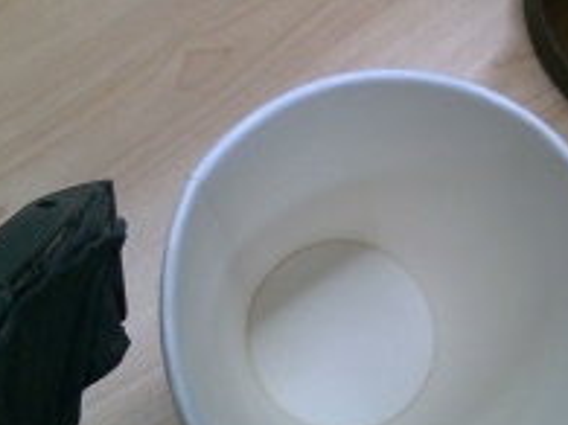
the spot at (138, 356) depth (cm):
18
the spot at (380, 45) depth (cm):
21
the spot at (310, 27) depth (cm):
21
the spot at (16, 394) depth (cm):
7
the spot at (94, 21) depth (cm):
21
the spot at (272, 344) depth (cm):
17
